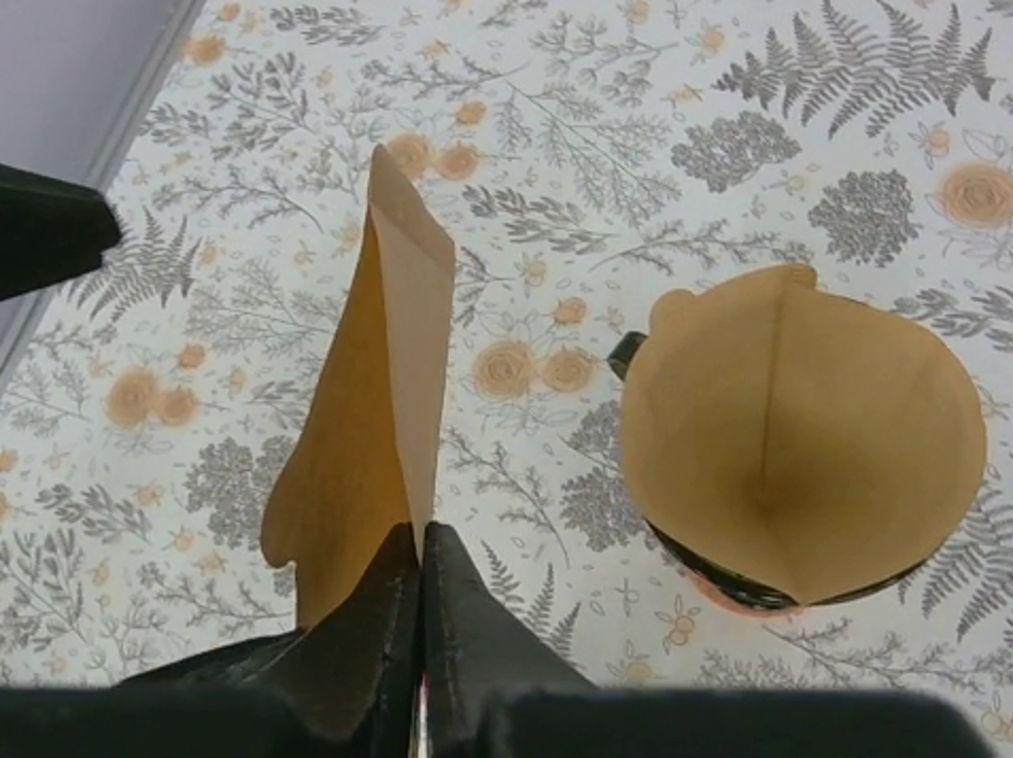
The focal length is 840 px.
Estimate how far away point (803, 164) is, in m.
0.504
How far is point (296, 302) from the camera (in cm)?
59.1
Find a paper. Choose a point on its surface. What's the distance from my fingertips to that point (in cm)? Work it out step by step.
Where the fingertips would meet: at (418, 550), depth ≈ 14.9 cm
Paper: at (805, 434), depth ≈ 30.3 cm
Ahead = object depth − fingertip depth = 30.3 − 14.9 = 15.4 cm
Right of the fingertips ≈ 14.0 cm
Down from the fingertips ≈ -2.2 cm
Straight-line distance = √(ahead² + right² + down²) = √(15.4² + 14.0² + (-2.2)²) = 20.9 cm
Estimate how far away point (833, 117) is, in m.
0.506
